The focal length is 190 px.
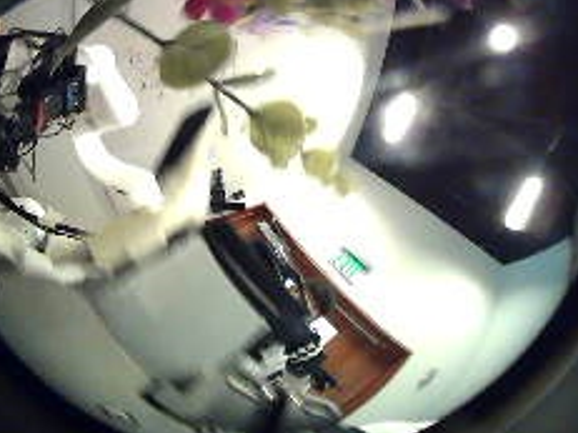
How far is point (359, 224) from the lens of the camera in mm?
1986

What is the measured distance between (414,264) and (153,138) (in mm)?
2252

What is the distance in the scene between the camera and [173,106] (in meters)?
0.85

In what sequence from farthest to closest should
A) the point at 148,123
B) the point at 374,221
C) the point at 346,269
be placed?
the point at 374,221
the point at 346,269
the point at 148,123

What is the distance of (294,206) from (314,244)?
467 millimetres

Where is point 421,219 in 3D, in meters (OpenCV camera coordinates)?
(1.494, 0.180, 2.056)

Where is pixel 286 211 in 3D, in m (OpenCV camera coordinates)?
(-0.024, -0.048, 1.985)

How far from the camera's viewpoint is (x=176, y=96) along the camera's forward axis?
32.00 inches

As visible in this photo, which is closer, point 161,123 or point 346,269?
point 161,123

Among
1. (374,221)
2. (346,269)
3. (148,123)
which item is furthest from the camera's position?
(374,221)

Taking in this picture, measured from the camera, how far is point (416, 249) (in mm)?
1754

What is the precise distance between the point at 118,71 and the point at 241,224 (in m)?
1.59

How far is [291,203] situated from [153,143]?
4.671 feet

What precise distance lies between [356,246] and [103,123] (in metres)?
1.88

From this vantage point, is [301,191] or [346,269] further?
[301,191]

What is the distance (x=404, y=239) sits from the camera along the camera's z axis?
1854 millimetres

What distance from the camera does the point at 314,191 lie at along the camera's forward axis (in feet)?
7.34

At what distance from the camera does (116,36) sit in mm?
369

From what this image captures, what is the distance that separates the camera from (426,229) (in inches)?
76.31

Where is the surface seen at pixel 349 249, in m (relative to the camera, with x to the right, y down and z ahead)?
(0.514, 0.309, 1.750)

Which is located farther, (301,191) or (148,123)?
(301,191)

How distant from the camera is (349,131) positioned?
2.22 m
